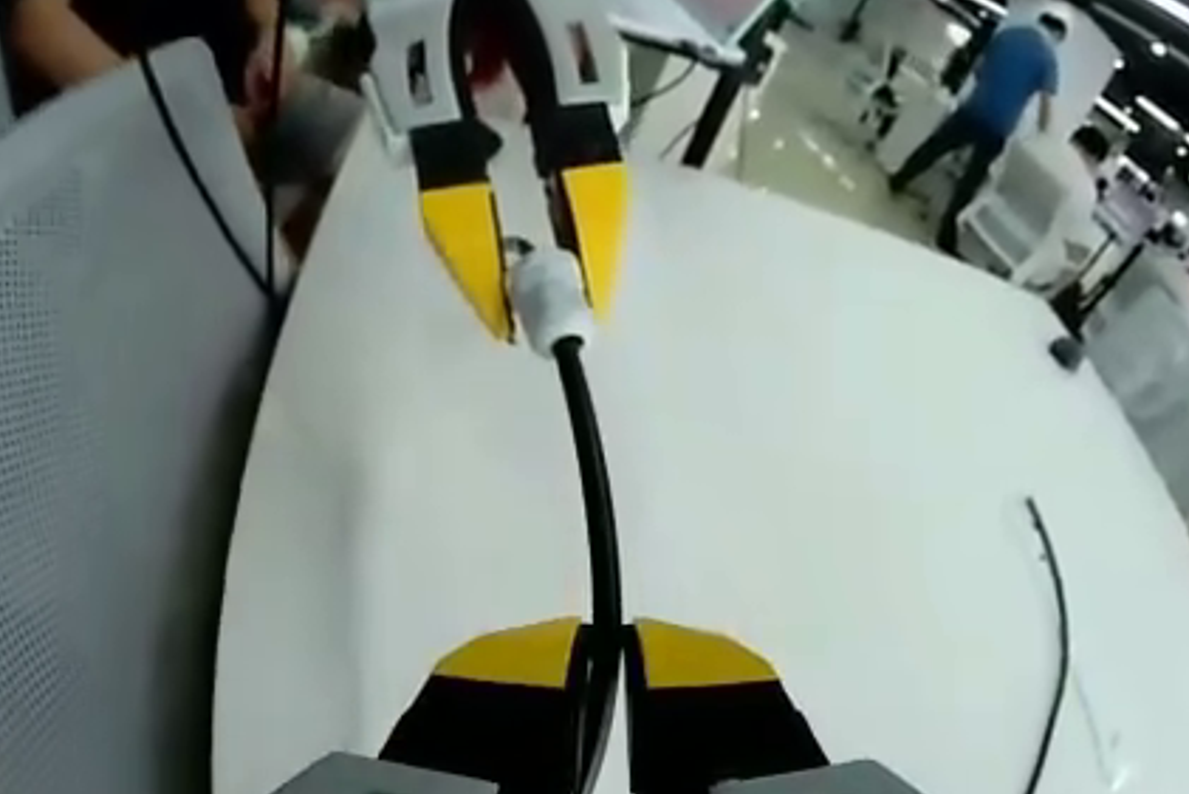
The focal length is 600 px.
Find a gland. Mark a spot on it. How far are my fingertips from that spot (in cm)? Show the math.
Where the fingertips would meet: at (604, 608), depth ≈ 12.5 cm
Gland: at (546, 300), depth ≈ 15.9 cm
Forward = object depth − fingertip depth = 15.9 − 12.5 = 3.4 cm
Right of the fingertips ≈ -1.5 cm
Down from the fingertips ≈ -7.1 cm
Straight-line distance = √(forward² + right² + down²) = √(3.4² + (-1.5)² + (-7.1)²) = 8.0 cm
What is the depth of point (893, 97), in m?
3.80
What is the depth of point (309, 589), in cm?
22.2
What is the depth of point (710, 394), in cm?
40.3
